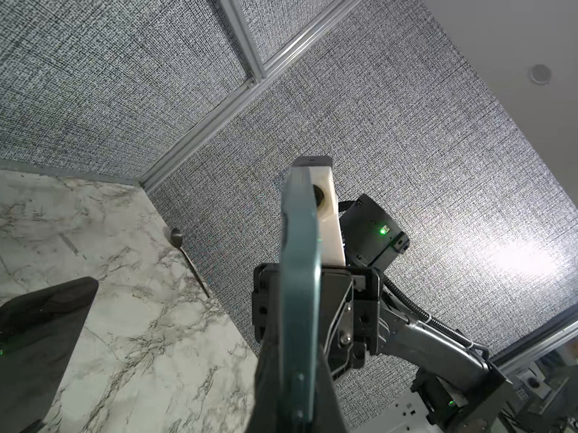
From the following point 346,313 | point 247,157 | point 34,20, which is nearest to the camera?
point 346,313

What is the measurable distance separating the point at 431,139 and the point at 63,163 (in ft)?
2.96

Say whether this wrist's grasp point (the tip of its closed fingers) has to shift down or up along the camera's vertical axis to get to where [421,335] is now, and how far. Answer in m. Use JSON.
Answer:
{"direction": "down", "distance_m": 0.077}

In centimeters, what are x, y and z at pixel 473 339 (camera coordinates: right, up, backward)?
(52.3, -32.7, -67.9)

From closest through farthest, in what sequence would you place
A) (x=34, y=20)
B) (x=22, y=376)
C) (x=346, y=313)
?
(x=346, y=313) → (x=22, y=376) → (x=34, y=20)

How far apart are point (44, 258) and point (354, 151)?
2.301ft

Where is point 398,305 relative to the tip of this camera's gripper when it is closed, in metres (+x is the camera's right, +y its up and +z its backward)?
(0.128, -0.044, -0.187)

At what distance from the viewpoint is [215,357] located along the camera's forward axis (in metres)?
0.55

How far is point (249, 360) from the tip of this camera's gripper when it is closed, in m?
0.64

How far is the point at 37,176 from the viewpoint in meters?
0.45

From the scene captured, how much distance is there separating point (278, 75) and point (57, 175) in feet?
1.94

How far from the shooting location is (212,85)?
2.132 feet

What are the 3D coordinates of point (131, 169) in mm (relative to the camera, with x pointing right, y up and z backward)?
(-450, 124, -694)

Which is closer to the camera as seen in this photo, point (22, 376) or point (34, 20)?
point (22, 376)

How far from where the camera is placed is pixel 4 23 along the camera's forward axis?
12.64 inches

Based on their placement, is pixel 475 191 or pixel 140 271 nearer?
pixel 140 271

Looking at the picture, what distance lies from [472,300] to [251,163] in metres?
0.74

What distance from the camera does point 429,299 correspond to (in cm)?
69.1

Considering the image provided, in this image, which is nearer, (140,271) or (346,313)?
(346,313)

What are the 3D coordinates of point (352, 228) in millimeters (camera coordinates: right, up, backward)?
(67, -12, -252)

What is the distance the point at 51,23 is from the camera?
35.1 cm

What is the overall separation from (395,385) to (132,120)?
97.2 centimetres

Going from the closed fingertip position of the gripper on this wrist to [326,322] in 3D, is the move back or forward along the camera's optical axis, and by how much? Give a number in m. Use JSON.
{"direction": "forward", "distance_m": 0.053}

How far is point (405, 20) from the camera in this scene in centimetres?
68.9

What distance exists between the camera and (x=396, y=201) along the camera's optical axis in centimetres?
69.7

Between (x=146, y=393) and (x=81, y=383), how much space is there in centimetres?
9.5

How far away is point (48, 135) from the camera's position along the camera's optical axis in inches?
18.23
